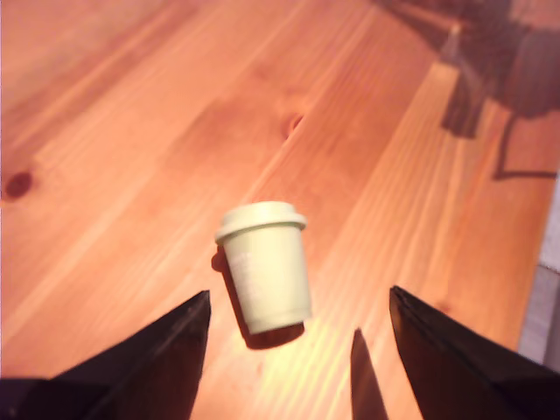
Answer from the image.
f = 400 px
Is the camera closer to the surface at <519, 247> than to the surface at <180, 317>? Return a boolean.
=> false
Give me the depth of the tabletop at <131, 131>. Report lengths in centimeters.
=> approx. 19.9 centimeters
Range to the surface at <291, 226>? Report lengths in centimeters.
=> approx. 14.7 centimeters
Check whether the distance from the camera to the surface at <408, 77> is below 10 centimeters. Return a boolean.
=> false
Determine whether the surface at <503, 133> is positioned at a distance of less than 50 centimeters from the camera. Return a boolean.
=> true
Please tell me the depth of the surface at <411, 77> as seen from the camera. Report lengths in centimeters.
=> approx. 24.1 centimeters
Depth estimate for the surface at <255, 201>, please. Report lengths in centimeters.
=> approx. 18.6 centimeters
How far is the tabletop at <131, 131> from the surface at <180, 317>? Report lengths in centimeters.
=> approx. 12.2 centimeters
